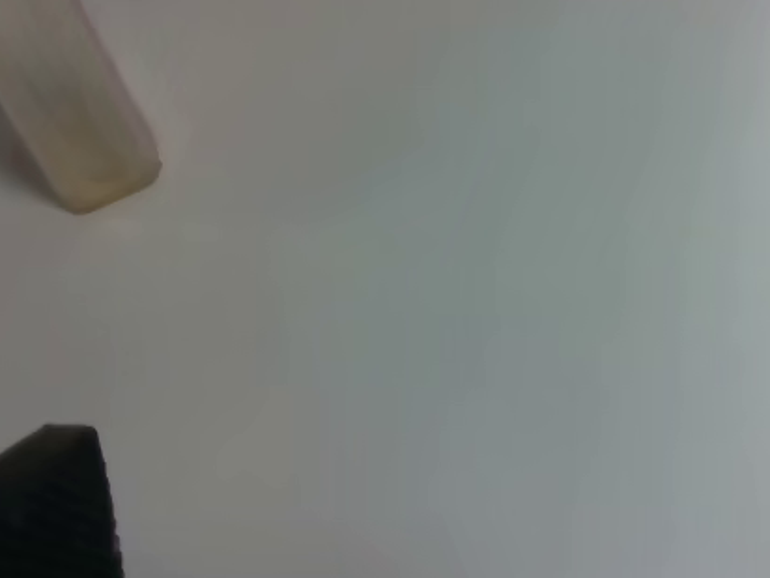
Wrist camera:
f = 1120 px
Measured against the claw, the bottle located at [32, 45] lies left.
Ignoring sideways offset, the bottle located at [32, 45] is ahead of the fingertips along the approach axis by 339 millimetres.
